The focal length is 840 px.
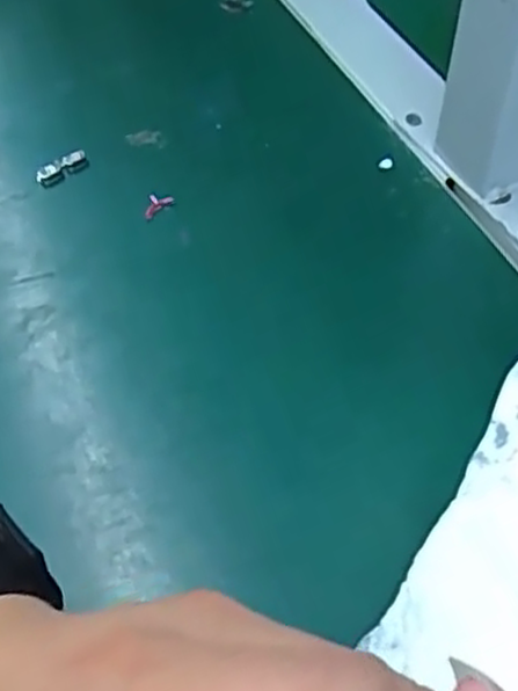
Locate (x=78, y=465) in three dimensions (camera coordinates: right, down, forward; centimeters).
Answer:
(-6.3, 4.1, 29.3)

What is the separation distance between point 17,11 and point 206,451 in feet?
1.03

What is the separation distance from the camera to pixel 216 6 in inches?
18.33

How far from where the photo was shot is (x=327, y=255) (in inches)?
13.46

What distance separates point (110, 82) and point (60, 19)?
0.244ft

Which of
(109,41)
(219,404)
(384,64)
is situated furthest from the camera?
(384,64)

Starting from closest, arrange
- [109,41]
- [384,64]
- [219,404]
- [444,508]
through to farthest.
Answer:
1. [444,508]
2. [219,404]
3. [109,41]
4. [384,64]

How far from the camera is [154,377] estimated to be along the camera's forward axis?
314 mm

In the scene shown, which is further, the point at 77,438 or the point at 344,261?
the point at 344,261

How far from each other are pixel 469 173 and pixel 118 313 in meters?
0.16

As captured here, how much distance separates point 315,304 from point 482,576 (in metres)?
0.12

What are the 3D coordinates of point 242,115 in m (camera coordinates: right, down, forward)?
(-0.008, -0.112, 0.396)

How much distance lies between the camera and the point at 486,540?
267 millimetres

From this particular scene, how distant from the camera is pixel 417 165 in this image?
384 millimetres

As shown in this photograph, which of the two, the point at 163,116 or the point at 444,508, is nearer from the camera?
the point at 444,508

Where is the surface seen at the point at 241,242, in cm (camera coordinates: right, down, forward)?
(-0.7, -4.3, 34.8)

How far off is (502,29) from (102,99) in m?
0.20

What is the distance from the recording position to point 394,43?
0.64 m

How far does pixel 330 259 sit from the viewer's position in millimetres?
341

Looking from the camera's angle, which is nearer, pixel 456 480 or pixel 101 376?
pixel 456 480

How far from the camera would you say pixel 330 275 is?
1.105 ft

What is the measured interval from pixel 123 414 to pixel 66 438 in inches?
0.85
